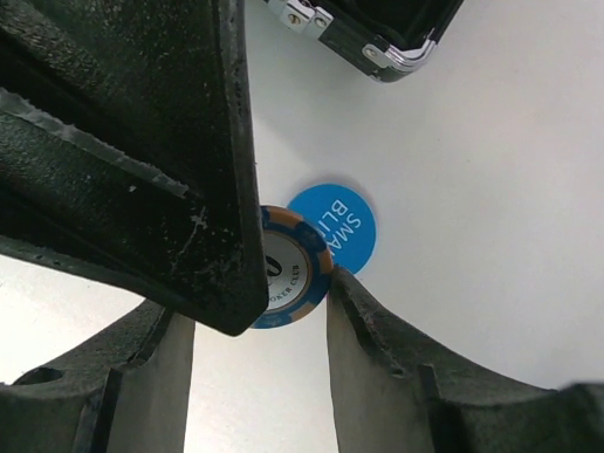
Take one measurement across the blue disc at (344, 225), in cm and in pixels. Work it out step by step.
Physical span ≈ 4.6 cm
Edges: (313, 186), (370, 256)
Span in pixels = √((370 − 313)² + (256 − 186)²) = 90 px
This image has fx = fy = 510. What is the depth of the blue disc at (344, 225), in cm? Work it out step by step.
Depth = focal length × physical span / span in pixels = 510 × 4.6 / 90 = 26.1 cm
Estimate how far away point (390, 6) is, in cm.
23.6
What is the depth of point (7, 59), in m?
0.072
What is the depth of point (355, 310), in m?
0.105
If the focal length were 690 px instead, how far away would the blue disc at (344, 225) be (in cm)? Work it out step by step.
Depth = focal length × physical span / span in pixels = 690 × 4.6 / 90 = 35.3 cm
